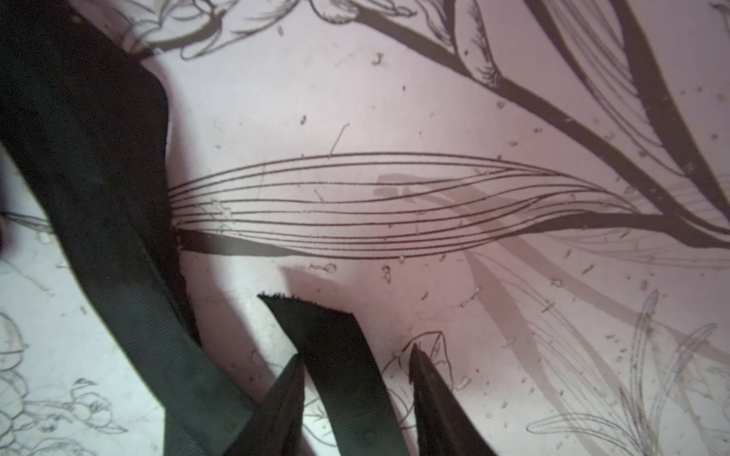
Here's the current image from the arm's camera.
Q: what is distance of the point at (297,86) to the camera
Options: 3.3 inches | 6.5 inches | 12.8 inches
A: 3.3 inches
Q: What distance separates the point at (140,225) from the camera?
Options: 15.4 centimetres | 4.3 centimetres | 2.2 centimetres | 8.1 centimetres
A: 8.1 centimetres
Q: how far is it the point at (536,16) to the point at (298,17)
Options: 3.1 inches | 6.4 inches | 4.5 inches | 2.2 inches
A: 3.1 inches
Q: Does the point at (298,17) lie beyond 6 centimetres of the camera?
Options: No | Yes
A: Yes
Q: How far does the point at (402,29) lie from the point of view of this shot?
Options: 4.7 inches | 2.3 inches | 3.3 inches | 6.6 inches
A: 3.3 inches
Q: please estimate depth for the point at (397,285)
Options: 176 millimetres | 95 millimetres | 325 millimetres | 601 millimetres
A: 95 millimetres
